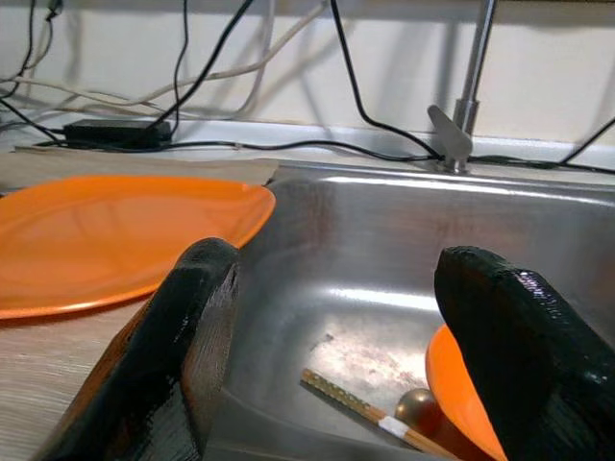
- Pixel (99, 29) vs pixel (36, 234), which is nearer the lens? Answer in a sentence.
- Pixel (36, 234) is closest.
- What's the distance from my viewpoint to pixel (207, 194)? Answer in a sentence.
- Its depth is about 35 centimetres.
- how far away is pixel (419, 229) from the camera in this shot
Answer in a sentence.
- It's about 49 centimetres away.
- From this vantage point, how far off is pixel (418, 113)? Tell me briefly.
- Close to 54 centimetres.
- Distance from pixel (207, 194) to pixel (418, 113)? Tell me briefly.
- Somewhere around 33 centimetres.
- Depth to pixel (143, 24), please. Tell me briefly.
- About 53 centimetres.
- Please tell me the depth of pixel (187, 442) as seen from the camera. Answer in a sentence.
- It's roughly 6 centimetres from the lens.
